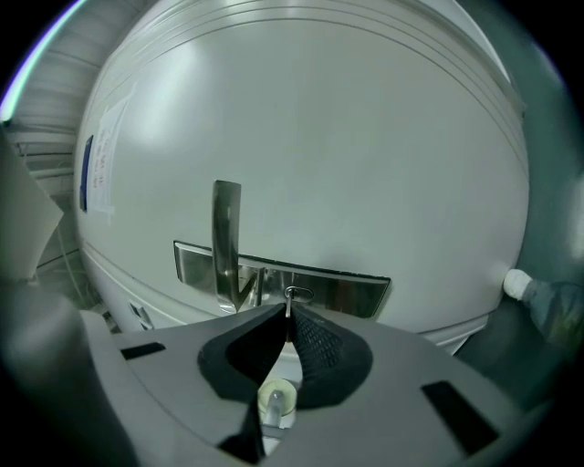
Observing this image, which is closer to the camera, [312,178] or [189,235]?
[312,178]

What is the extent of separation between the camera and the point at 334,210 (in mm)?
156

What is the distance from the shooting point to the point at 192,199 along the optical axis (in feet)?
0.537

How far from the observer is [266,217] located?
0.163 meters

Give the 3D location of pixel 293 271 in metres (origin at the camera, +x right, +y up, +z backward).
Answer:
(0.002, -0.044, -0.168)

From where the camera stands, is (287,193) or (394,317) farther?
(394,317)

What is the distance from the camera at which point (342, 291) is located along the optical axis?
0.170 metres

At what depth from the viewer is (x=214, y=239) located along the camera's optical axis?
0.102 metres

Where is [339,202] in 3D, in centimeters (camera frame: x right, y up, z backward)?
(5.6, 3.8, -15.4)

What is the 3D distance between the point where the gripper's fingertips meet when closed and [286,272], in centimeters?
6.2

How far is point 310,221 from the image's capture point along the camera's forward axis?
0.527 ft

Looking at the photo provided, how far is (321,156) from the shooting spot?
0.143 m

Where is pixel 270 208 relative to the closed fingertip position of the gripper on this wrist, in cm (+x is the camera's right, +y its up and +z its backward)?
(-1.8, 8.6, -5.4)

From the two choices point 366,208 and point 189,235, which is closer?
point 366,208

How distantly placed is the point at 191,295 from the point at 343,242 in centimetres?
26.5

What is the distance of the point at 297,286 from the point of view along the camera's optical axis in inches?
6.74

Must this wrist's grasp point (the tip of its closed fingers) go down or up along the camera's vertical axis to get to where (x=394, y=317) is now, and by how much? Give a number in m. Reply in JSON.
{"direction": "down", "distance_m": 0.091}

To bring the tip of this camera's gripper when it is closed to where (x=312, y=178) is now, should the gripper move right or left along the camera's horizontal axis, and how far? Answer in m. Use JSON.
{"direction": "right", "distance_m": 0.031}

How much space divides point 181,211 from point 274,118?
7.04 inches

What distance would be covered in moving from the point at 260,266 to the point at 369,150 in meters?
0.195

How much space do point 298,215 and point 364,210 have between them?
80 millimetres

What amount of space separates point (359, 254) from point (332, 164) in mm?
115

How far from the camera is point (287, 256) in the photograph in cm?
17.2

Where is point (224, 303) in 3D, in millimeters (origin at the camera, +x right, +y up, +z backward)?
(-66, -67, -121)

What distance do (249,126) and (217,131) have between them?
0.045 meters
